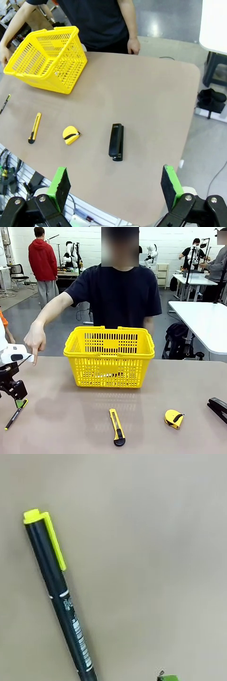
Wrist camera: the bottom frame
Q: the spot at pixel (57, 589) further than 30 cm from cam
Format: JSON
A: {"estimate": false}
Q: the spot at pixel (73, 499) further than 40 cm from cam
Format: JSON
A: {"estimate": false}
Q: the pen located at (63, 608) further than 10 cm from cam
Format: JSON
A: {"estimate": true}
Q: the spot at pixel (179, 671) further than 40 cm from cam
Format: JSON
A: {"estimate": false}
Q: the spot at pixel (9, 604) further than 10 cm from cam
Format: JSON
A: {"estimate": true}
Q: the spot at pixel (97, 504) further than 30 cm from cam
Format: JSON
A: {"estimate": false}
